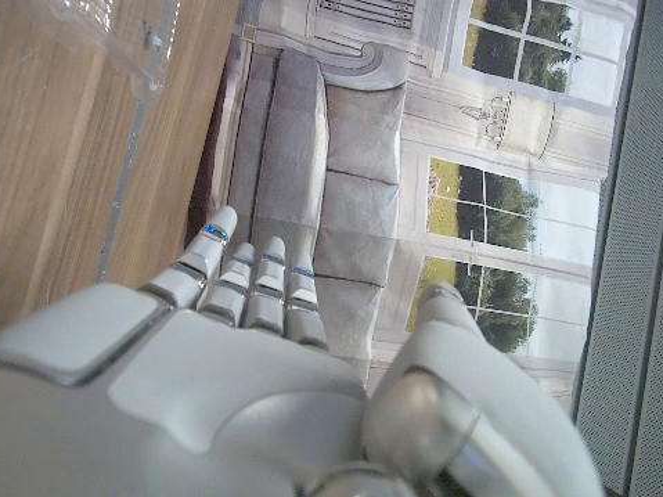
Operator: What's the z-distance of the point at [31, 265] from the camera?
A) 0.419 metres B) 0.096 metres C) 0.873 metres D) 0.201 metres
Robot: D
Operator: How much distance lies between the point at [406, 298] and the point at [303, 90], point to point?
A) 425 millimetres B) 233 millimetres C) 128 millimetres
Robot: A
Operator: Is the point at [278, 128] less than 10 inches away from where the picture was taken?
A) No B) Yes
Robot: A
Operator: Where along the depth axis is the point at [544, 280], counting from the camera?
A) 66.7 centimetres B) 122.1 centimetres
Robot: A
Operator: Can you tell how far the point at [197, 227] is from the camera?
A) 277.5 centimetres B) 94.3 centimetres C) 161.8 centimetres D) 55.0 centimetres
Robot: D
